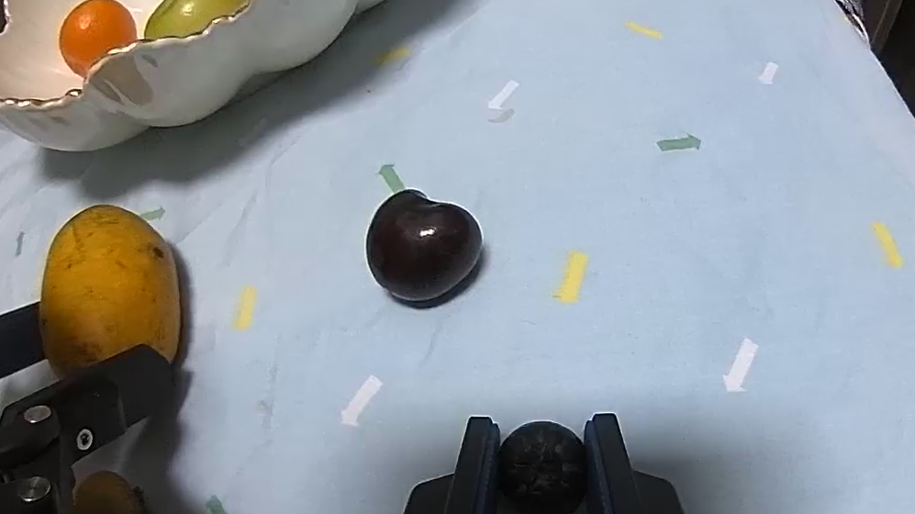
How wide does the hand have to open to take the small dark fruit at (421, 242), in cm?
I'd estimate 2.9 centimetres.
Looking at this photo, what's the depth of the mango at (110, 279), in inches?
The camera is 5.1 inches from the mango at (110, 279).
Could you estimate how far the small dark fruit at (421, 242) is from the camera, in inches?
Close to 5.4 inches.
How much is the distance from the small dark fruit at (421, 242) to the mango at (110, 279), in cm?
I get 9.5 centimetres.
